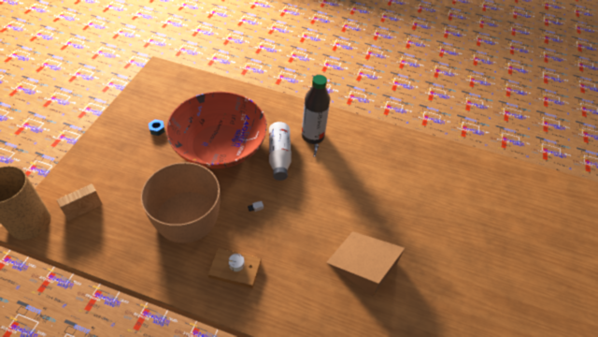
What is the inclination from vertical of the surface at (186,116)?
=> 36°
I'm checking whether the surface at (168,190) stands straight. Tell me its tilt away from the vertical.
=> 12°
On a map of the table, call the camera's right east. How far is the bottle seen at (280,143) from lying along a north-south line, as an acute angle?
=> 6°
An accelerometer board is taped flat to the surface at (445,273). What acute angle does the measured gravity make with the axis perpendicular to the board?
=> 0°
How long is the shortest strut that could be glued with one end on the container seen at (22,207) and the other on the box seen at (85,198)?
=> 0.9 in
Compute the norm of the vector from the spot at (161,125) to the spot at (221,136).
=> 5.4 in
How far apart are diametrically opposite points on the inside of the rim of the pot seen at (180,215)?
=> 5.4 in
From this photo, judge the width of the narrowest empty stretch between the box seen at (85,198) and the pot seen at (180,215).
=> 4.0 in
